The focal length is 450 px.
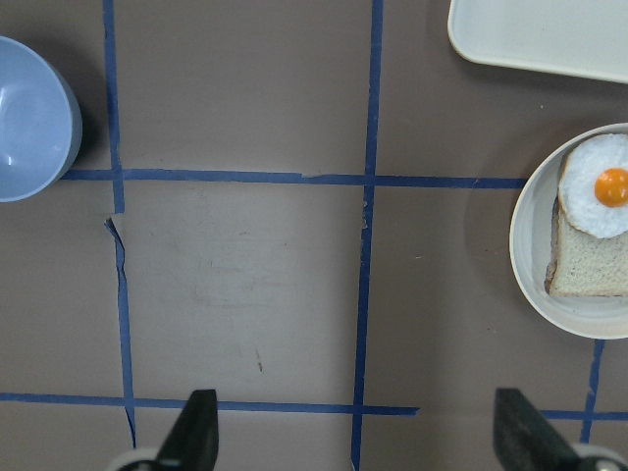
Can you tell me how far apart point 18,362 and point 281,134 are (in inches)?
14.10

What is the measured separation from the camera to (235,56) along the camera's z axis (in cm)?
41.1

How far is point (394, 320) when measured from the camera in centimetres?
45.4

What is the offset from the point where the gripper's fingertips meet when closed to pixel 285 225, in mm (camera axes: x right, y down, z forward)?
(-43, -69, 278)

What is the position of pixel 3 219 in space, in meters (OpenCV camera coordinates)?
(-0.304, -0.018, 0.440)

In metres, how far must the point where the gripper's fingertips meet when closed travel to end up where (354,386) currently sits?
0.32

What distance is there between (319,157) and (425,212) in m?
0.11

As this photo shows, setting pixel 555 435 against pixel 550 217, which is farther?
pixel 550 217

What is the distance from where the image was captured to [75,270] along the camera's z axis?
44.9 centimetres

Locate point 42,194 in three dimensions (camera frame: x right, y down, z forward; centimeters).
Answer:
(-26.3, -4.1, 43.6)

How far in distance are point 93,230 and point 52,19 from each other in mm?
193

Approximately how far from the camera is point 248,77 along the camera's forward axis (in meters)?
0.41

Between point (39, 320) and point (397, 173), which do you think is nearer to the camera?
point (397, 173)

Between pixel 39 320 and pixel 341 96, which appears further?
pixel 39 320

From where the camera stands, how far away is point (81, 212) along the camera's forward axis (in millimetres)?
438

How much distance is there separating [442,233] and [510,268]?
3.01 inches

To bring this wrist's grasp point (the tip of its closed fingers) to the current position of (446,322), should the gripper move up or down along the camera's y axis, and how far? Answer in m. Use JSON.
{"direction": "down", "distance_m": 0.027}

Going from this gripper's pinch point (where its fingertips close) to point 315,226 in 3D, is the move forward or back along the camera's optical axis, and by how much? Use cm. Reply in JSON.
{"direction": "forward", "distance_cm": 27.8}

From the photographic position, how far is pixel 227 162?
428mm

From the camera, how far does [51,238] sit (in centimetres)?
44.4

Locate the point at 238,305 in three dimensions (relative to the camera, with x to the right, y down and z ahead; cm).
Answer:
(-7.7, 6.8, 45.4)

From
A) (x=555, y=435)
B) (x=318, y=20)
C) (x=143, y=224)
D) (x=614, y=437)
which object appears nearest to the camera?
(x=555, y=435)

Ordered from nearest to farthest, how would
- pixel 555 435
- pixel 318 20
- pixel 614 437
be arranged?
1. pixel 555 435
2. pixel 318 20
3. pixel 614 437

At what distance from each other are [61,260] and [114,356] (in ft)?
0.36

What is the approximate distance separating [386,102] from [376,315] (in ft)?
0.67

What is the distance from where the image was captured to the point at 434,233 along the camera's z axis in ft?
1.44

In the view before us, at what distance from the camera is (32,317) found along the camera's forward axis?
459 millimetres
